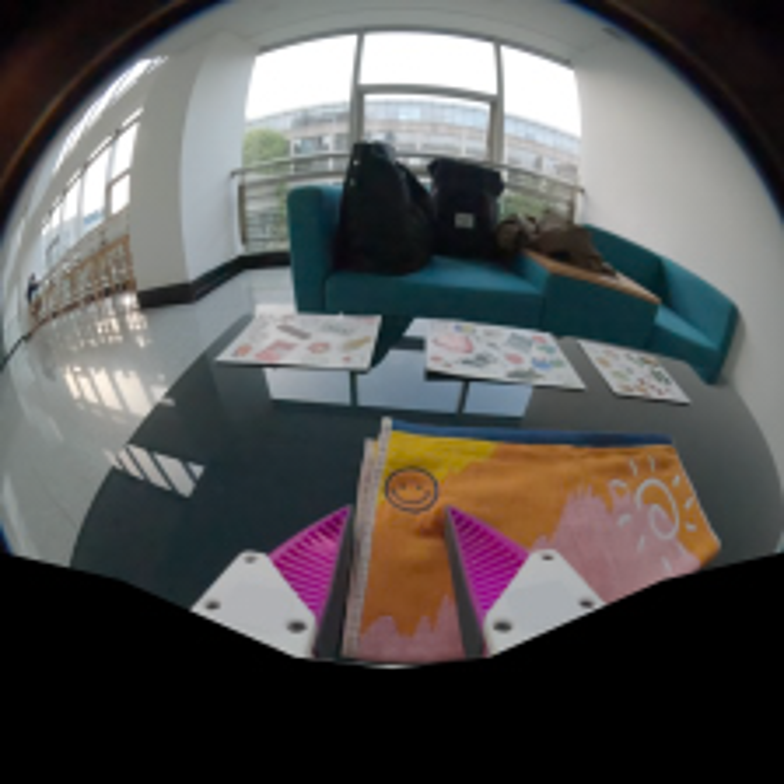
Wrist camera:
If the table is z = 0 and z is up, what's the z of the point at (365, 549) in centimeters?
1.5

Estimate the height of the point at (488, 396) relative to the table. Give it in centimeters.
0.0

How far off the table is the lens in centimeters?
19.6

